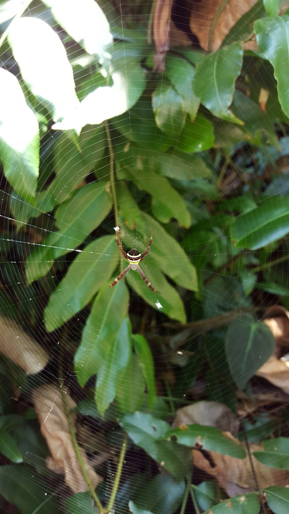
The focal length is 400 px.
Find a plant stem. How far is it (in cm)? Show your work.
Location: (77, 447)
Opposite edges: (60, 366), (100, 512)
Size in pixels = √((100 - 60)² + (512 - 366)²) = 151 px
Physical size ≈ 13.2 cm
Distance from the camera = focal length × physical size / size in pixels = 400 × 13.2 / 151 = 35.0 cm
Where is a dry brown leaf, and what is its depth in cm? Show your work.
Location: (62, 437)
Opposite edges: (42, 386), (81, 492)
Size in pixels = √((81 - 42)² + (492 - 386)²) = 113 px
Physical size ≈ 9.9 cm
Distance from the camera = focal length × physical size / size in pixels = 400 × 9.9 / 113 = 35.0 cm
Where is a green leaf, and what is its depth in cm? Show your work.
Location: (44, 65)
Opposite edges: (21, 18), (79, 128)
Size in pixels = √((79 - 21)² + (128 - 18)²) = 124 px
Physical size ≈ 8.5 cm
Distance from the camera = focal length × physical size / size in pixels = 400 × 8.5 / 124 = 27.4 cm
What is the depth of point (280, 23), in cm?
25.4
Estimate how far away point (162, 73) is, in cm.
29.0
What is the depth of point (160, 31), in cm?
28.7
